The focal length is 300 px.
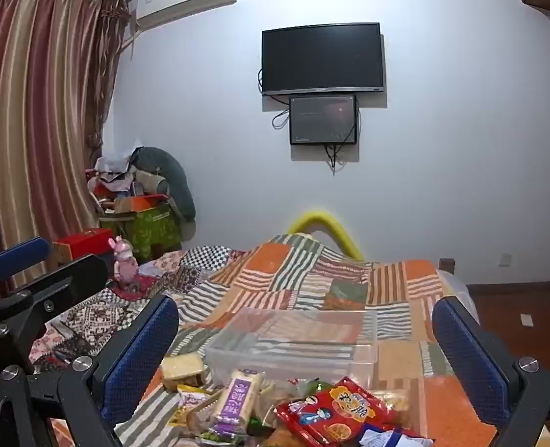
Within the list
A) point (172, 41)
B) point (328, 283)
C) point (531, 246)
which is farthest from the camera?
point (172, 41)

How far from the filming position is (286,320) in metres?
0.566

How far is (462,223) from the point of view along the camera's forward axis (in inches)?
63.68

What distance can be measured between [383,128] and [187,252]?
4.191 ft

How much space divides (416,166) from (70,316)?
1864mm

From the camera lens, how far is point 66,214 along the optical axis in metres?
1.682

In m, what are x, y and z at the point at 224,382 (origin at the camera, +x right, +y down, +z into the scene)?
(-0.086, 0.255, 0.438)

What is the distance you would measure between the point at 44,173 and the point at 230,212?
132.9 centimetres

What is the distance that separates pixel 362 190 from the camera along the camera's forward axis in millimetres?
1756

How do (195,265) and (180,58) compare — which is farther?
(180,58)

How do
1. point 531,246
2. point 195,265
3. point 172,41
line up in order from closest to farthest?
1. point 195,265
2. point 531,246
3. point 172,41

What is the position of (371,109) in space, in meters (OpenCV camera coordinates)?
(0.559, -0.670, 1.624)

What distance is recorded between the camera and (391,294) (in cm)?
81.6

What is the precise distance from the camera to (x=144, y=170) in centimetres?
197.3

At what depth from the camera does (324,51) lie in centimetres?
155.6

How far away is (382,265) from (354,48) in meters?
1.261

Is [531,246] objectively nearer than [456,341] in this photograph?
No

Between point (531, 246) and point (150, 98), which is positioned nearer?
point (531, 246)

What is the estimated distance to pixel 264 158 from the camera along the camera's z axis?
1.884 meters

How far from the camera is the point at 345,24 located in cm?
148.0

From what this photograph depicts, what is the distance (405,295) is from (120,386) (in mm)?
839

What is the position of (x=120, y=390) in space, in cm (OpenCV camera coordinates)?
(-4.8, 5.1, 7.4)

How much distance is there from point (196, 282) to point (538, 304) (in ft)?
6.829
